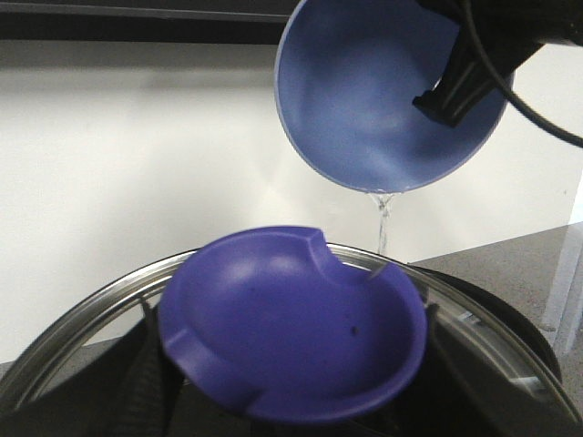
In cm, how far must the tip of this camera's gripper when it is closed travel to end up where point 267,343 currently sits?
1.1

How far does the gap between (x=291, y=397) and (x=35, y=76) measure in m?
0.392

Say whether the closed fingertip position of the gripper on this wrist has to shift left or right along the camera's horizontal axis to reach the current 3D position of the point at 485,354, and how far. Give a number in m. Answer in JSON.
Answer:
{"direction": "right", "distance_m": 0.037}

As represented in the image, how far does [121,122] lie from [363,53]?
23.9 cm

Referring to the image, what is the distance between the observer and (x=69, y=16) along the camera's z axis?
31.9 cm

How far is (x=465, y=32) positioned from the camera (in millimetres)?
226

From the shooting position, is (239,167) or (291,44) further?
(239,167)

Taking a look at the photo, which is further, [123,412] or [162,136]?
[162,136]

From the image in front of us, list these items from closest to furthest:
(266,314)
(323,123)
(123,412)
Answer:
(123,412)
(266,314)
(323,123)

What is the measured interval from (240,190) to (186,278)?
0.387m

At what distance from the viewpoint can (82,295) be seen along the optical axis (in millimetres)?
462

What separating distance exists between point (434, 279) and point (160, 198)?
0.340 m

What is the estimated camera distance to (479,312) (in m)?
0.170

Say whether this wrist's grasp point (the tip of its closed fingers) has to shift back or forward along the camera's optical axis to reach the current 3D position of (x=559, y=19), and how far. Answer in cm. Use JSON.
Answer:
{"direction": "forward", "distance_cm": 8.9}

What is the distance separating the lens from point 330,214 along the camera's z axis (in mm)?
562

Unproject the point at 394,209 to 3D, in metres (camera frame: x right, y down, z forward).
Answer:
(0.138, 0.013, 0.604)

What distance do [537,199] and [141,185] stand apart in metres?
0.613

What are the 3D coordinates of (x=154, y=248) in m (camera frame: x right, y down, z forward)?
(-0.146, 0.051, 0.479)

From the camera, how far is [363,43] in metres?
0.307

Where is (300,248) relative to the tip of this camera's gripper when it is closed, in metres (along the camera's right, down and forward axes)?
(0.003, -0.019, 0.011)

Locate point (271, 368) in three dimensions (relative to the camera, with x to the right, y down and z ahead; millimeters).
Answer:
(-5, 38, 101)

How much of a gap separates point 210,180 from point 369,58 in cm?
23.3

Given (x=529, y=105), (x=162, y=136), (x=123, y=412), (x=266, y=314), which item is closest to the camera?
(x=123, y=412)

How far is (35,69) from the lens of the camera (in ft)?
1.252

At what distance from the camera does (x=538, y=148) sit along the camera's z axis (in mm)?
689

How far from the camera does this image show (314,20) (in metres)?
0.280

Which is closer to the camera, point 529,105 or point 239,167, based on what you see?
point 239,167
